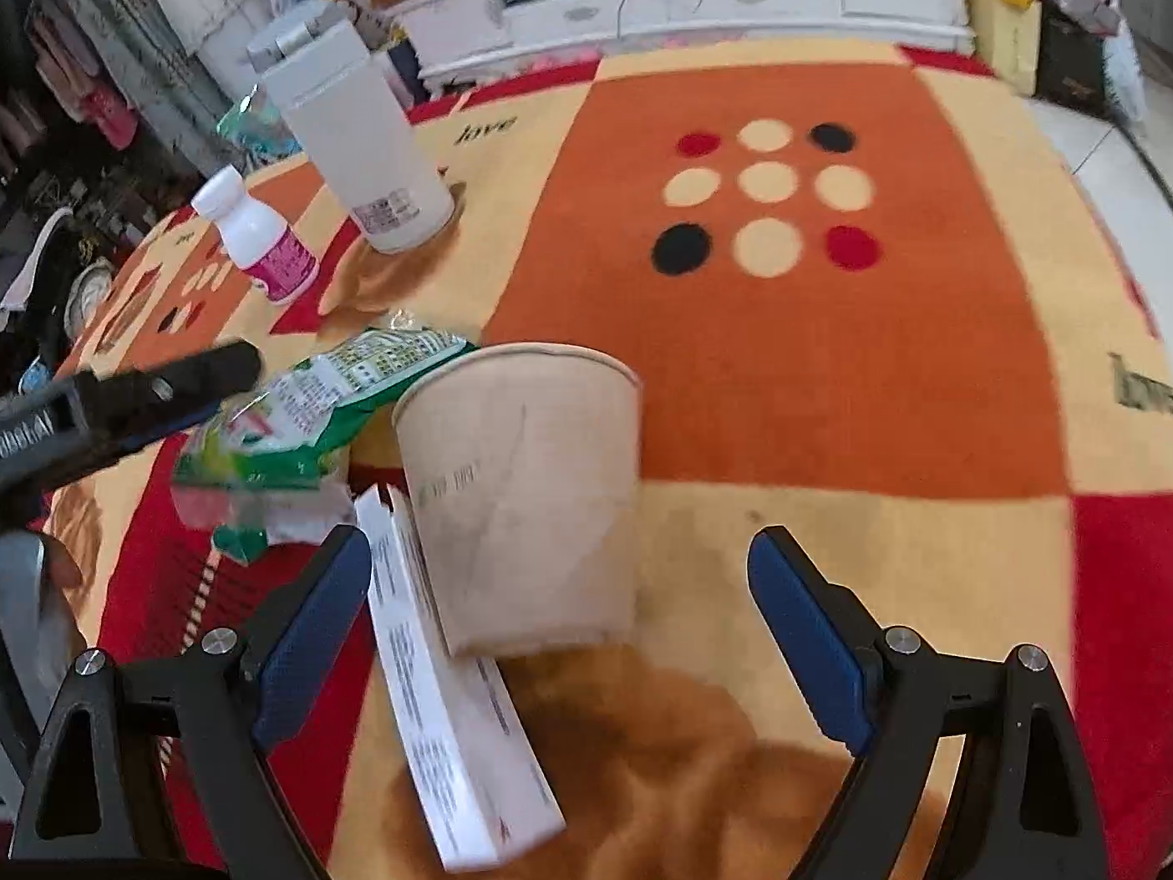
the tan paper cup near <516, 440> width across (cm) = 7
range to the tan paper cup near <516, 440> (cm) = 15
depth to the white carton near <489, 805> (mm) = 101
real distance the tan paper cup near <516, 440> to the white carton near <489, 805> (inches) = 4
